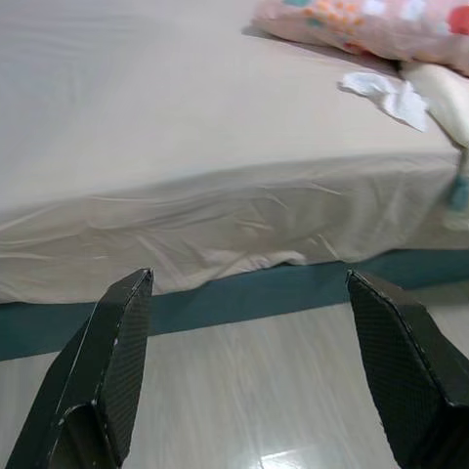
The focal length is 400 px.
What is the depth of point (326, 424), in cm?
80.7
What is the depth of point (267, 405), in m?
0.822
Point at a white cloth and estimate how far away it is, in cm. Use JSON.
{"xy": [391, 96], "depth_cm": 73.8}
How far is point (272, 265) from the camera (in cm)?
79.6
